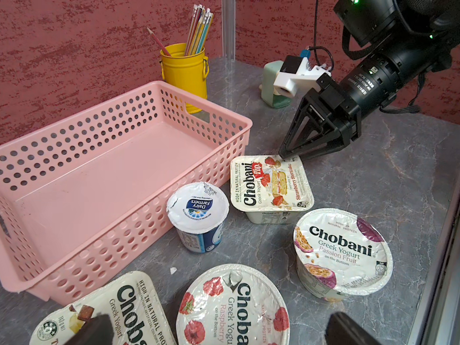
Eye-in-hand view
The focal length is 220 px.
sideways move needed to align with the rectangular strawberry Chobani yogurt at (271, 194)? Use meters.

right: 0.072

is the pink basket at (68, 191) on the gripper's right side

Nope.

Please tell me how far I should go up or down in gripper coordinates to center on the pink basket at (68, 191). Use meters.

down: 0.074

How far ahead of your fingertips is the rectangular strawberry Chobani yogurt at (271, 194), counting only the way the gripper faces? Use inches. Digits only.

8.4

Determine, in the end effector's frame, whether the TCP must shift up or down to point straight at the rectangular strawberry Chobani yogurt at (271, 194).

down

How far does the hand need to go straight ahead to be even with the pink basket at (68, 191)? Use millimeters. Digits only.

277

